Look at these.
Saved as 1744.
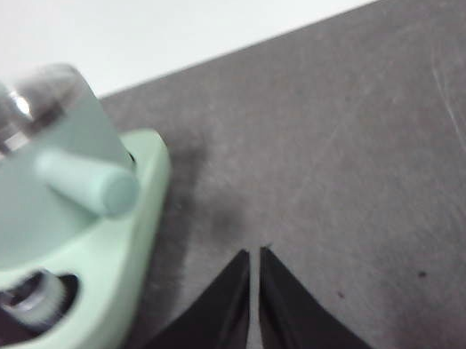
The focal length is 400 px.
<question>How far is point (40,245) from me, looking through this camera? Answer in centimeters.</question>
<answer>30.6</answer>
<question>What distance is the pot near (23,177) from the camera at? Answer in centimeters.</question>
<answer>28.0</answer>
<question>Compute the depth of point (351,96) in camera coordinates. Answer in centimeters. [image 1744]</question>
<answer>44.2</answer>
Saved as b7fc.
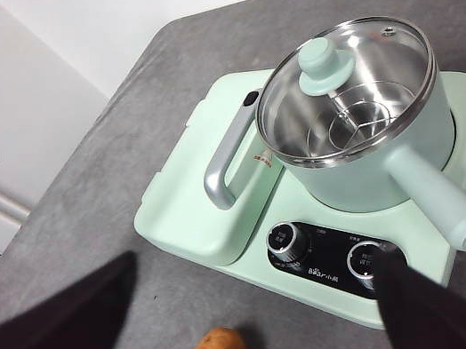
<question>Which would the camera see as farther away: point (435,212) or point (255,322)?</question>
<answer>point (255,322)</answer>
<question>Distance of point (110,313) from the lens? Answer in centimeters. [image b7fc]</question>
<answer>10.5</answer>
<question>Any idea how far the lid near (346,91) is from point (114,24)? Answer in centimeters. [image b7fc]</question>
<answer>103.7</answer>
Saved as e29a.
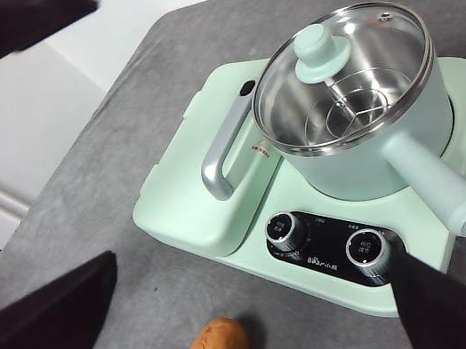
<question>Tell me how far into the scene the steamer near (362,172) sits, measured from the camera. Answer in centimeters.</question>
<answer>31.7</answer>
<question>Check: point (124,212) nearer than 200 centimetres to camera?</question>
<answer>Yes.</answer>
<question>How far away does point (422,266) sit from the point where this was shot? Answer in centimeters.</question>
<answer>10.5</answer>
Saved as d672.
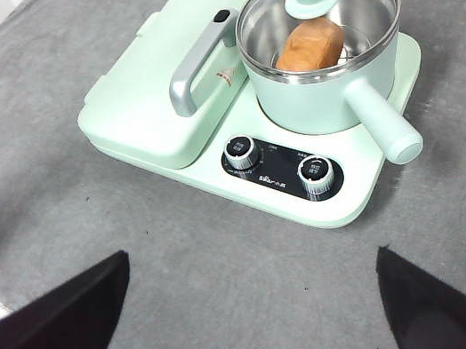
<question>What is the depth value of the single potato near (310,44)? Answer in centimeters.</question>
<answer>36.9</answer>
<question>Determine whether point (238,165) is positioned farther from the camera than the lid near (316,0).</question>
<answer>Yes.</answer>
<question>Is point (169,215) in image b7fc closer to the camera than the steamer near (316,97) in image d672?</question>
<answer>No.</answer>
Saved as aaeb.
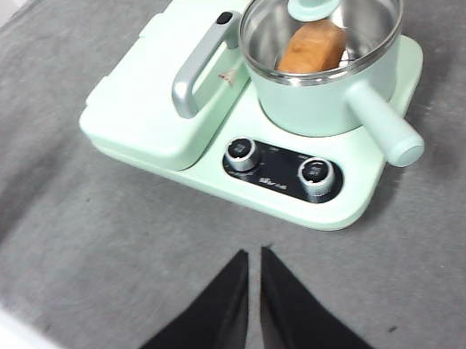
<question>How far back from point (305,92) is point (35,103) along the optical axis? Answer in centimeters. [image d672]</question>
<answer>31.6</answer>
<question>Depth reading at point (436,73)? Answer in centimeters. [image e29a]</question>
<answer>29.5</answer>
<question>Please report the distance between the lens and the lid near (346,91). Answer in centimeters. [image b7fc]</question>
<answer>33.3</answer>
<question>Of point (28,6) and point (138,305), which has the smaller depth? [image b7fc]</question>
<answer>point (138,305)</answer>
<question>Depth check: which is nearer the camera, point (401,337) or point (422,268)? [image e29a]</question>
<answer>point (422,268)</answer>
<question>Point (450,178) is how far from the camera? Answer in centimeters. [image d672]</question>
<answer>40.8</answer>
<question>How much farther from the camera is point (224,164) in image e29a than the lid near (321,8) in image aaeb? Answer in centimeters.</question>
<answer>6.0</answer>
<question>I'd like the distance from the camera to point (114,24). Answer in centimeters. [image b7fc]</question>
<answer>119.4</answer>
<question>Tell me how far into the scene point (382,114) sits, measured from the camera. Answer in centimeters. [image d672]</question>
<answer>33.0</answer>
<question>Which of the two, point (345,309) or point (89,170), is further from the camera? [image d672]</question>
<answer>point (89,170)</answer>
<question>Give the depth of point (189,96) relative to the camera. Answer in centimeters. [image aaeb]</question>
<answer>42.5</answer>
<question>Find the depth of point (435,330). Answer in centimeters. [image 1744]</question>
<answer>21.9</answer>
